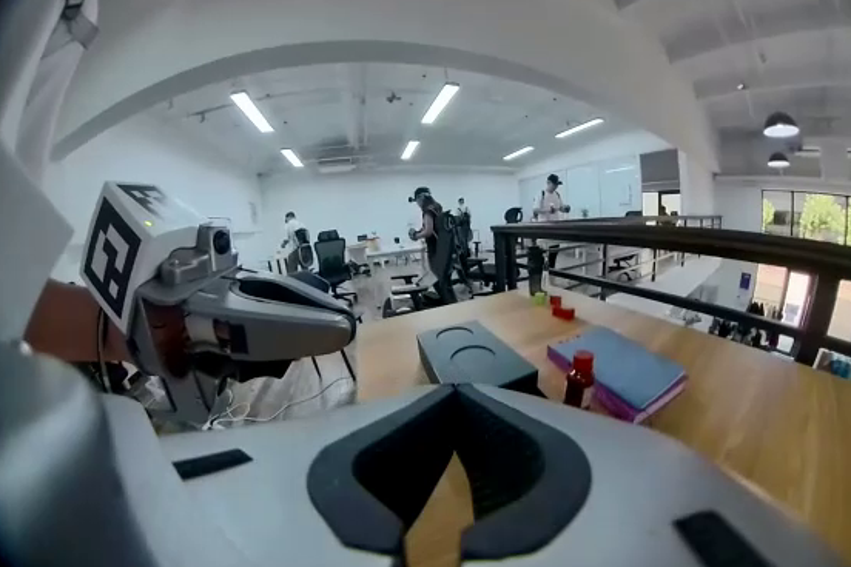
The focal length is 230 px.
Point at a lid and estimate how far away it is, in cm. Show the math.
Location: (475, 355)
Edges: (418, 348), (526, 359)
Apparent size = √((526 - 418)² + (359 - 348)²) = 109 px
True size ≈ 20.4 cm
Depth = focal length × true size / apparent size = 230 × 20.4 / 109 = 43.0 cm
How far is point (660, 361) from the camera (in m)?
0.330
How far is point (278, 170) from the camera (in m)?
4.835
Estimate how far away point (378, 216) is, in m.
5.365
